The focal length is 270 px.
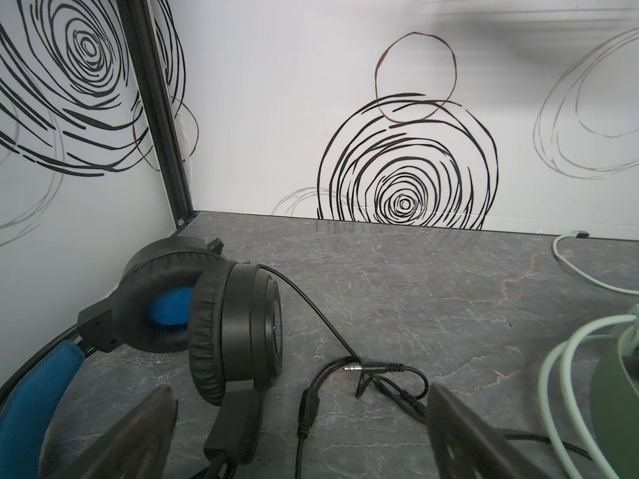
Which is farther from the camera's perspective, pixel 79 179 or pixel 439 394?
pixel 79 179

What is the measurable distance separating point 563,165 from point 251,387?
0.572 meters

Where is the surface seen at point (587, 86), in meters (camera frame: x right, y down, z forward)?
(0.387, -0.208, 0.419)

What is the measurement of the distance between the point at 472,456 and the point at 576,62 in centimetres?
54.8

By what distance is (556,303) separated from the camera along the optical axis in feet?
1.095

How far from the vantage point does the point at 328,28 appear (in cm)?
40.7

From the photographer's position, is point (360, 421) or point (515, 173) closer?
point (360, 421)

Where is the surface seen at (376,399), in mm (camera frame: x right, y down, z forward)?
(47, 125, 224)

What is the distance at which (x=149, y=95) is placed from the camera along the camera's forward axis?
425 millimetres

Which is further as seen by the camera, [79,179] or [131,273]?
[79,179]

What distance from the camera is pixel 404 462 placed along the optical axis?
0.620 ft

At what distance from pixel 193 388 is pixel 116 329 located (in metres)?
0.078

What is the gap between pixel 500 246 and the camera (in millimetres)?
434

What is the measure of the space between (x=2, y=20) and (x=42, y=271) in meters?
0.234

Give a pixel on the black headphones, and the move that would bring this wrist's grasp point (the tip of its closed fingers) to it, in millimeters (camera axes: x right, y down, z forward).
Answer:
[212, 319], offset (-62, -4, 73)

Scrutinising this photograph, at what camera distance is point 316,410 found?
212 mm

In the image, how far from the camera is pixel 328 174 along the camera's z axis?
50.5 centimetres

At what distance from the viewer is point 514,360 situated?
26.5cm
